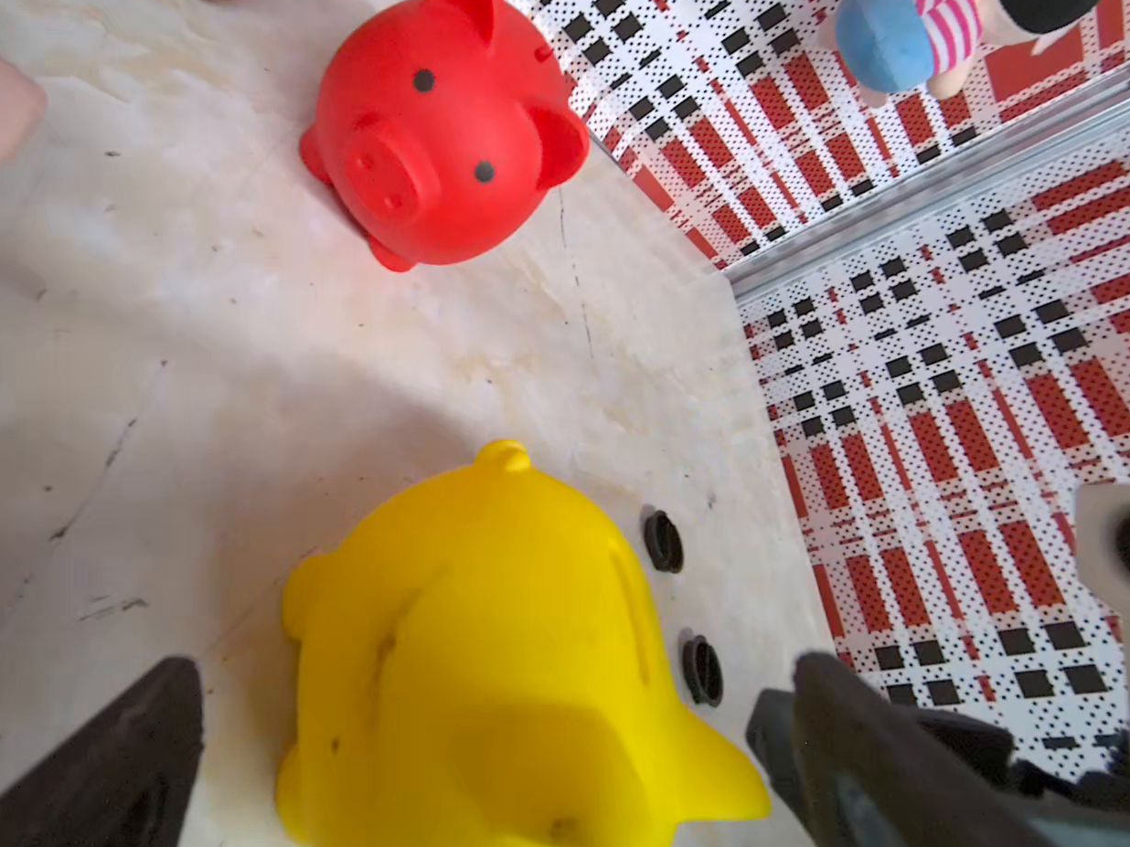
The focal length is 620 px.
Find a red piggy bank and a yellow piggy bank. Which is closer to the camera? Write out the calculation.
Red piggy bank: pixel (443, 137), depth ~ 22.6 cm
Yellow piggy bank: pixel (505, 758), depth ~ 12.1 cm
Depths: 12.1 < 22.6
Closer: yellow piggy bank
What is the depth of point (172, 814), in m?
0.087
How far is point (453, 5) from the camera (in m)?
0.228
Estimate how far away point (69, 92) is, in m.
0.206
